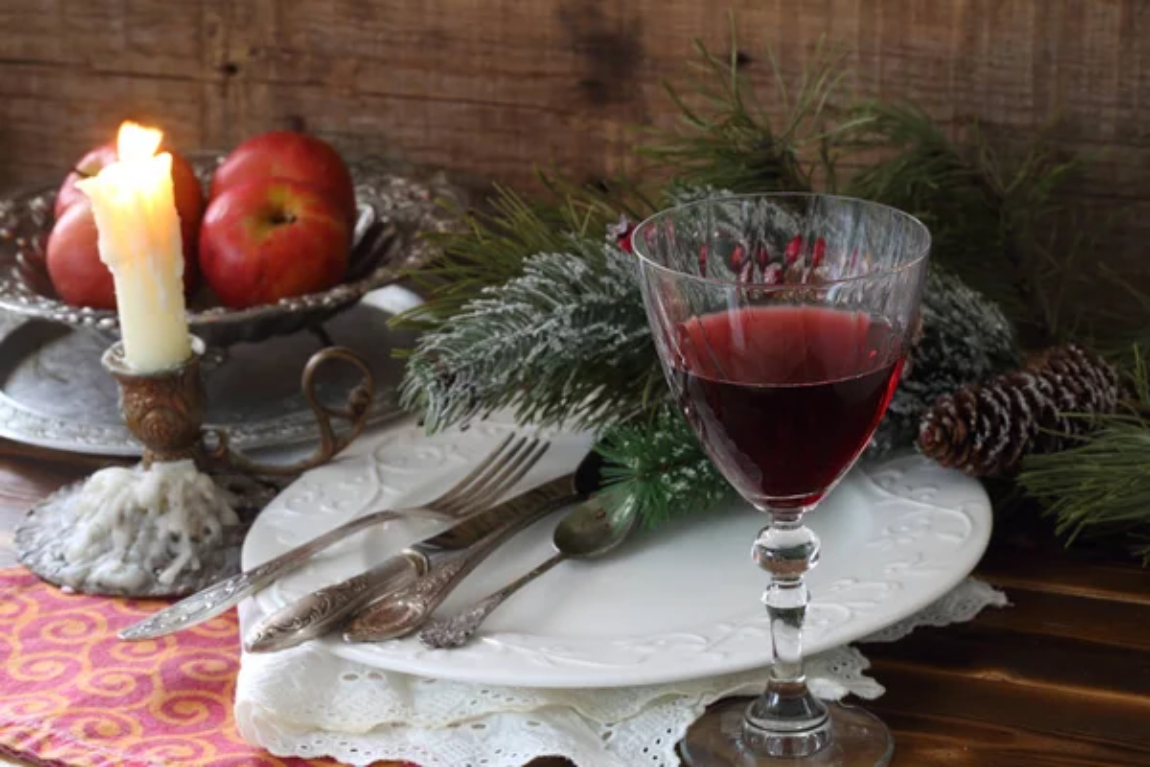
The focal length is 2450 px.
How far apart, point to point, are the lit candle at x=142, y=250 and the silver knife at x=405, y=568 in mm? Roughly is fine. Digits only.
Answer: 158
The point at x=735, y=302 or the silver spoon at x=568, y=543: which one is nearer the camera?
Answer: point at x=735, y=302
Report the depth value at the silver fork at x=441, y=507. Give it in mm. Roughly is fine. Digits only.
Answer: 905
